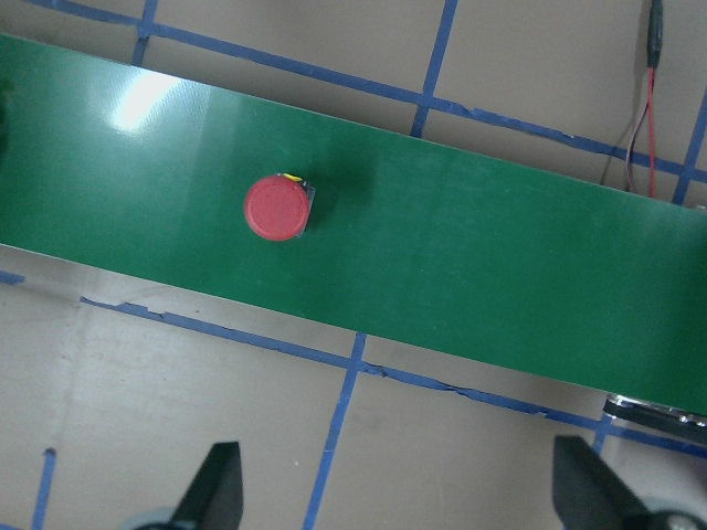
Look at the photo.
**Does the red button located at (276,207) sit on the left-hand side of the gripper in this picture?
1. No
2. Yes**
2

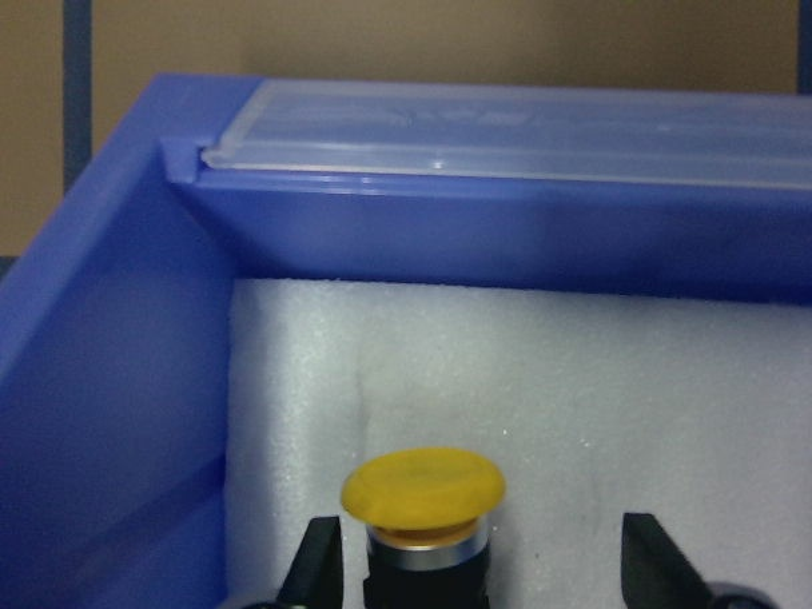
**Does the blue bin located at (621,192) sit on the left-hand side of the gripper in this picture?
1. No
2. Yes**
1

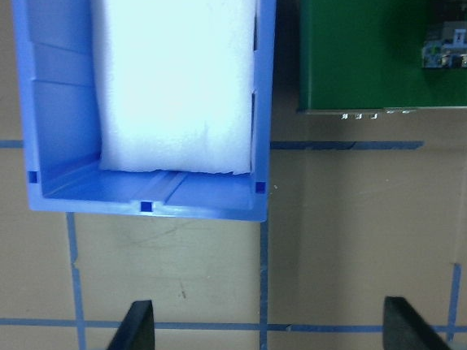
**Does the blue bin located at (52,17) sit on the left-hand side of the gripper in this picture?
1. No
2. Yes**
2

